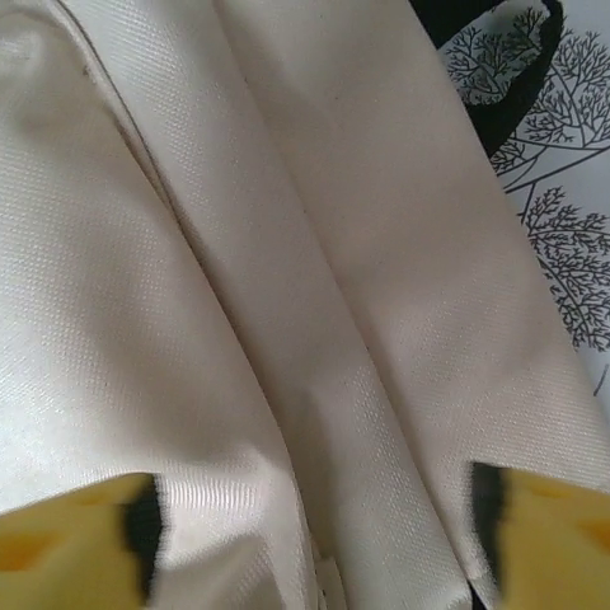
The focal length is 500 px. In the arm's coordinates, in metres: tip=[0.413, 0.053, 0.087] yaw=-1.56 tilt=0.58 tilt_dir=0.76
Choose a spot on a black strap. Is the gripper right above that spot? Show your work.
Black strap: pixel (496, 121)
Spot straight below the gripper: (345, 468)
Gap right in the picture ≈ 0.028 m
Gap up in the picture ≈ 0.085 m
Picture right, in the arm's axes = (cos(yaw), sin(yaw)) = (cos(-1.56), sin(-1.56)) = (0.011, -1.000)
Picture up, in the arm's axes = (-sin(yaw), cos(yaw)) = (1.000, 0.011)
Move = gap right × picture right + gap up × picture up = 0.028 × (0.011, -1.000) + 0.085 × (1.000, 0.011) = (0.085, -0.027) m
Goal = tip + move = (0.413, 0.053) + (0.085, -0.027) = (0.498, 0.026) m
Length of the move = √(0.085² + (-0.027)²) = 0.089 m
Lined up (within 0.02 m)? 0.089 ≥ 0.02, so no
